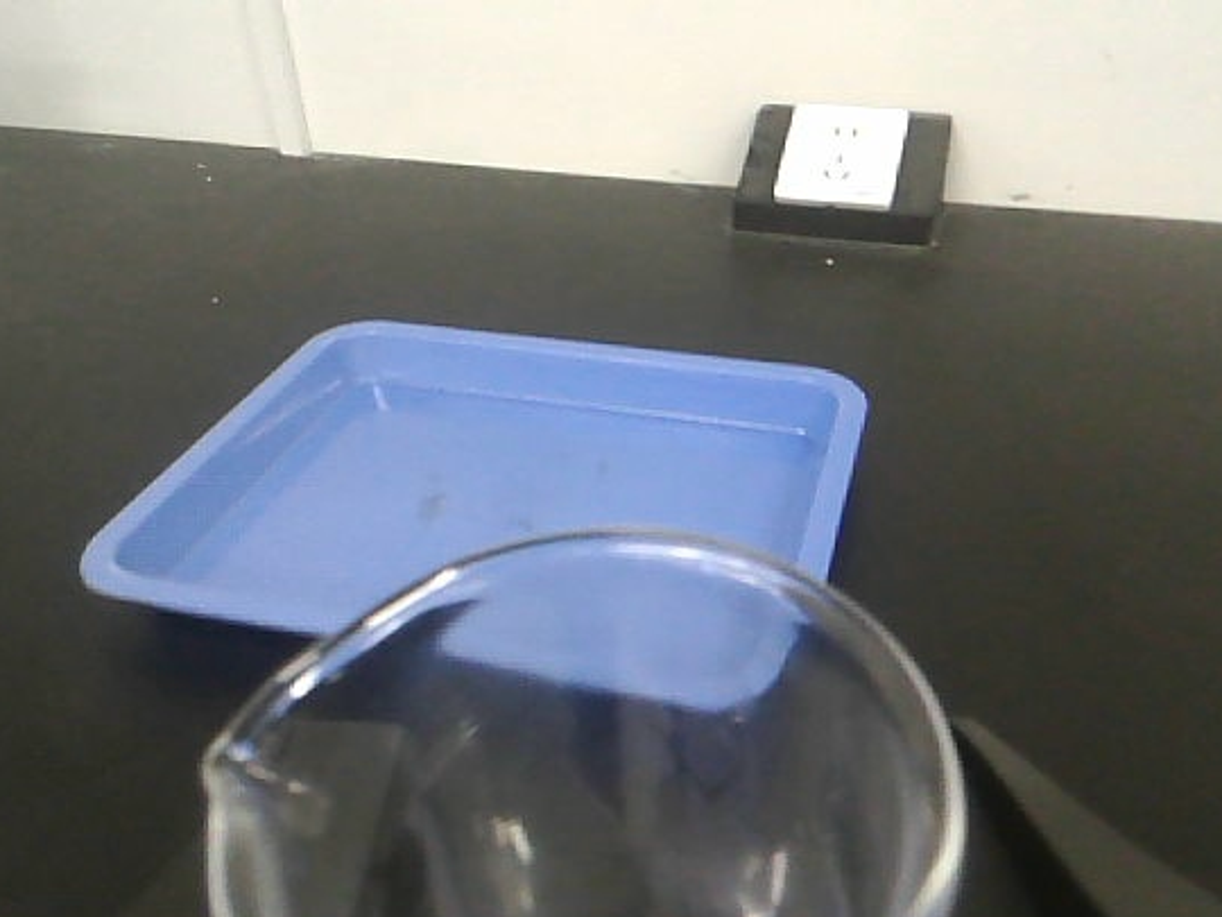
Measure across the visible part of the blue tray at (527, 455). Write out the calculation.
Real span ≈ 36.4 cm
Endpoints: (130, 503), (865, 416)
Apparent span = √((865 − 130)² + (503 − 416)²) = 740 px
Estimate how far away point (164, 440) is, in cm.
63.4
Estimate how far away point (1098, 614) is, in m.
0.494
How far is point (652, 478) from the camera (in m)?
0.586
